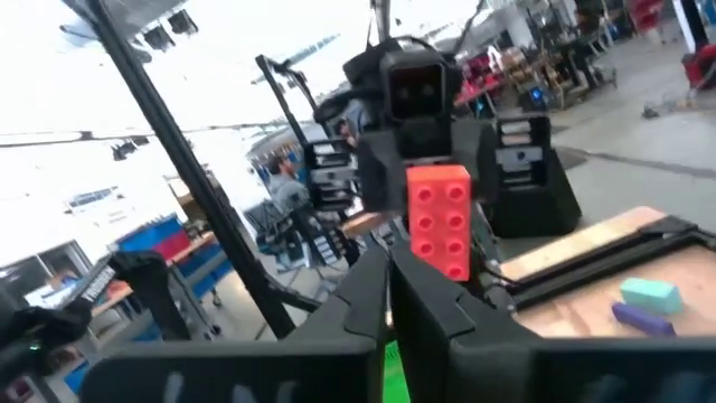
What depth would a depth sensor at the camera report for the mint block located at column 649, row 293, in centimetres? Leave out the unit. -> 49.8
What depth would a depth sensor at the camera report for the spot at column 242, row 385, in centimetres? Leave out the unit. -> 3.5
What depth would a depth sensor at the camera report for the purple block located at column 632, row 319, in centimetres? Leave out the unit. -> 49.2
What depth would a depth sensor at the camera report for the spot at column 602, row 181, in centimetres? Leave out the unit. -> 284.8
